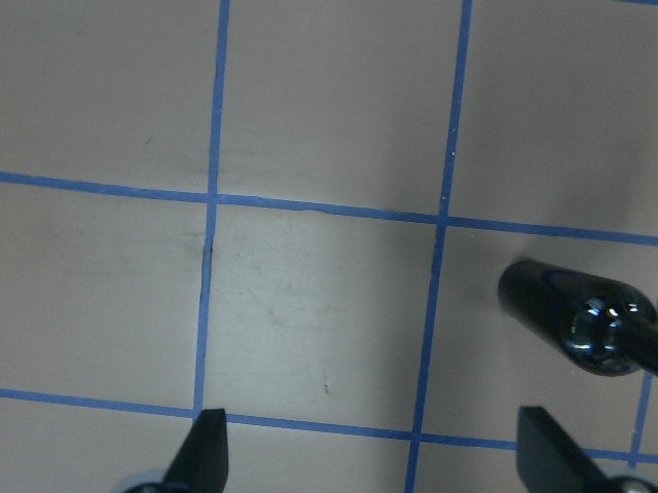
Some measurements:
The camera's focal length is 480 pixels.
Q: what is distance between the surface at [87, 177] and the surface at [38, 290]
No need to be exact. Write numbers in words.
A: Five inches.
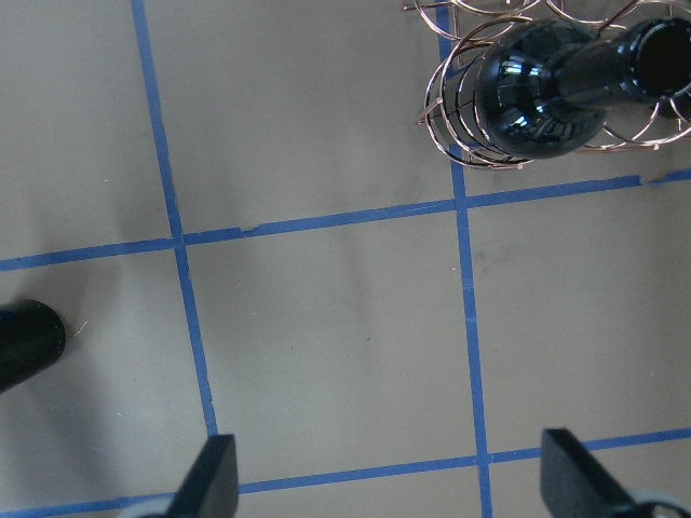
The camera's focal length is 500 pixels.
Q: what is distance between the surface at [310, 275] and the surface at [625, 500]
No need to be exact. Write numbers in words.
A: Thirteen inches.
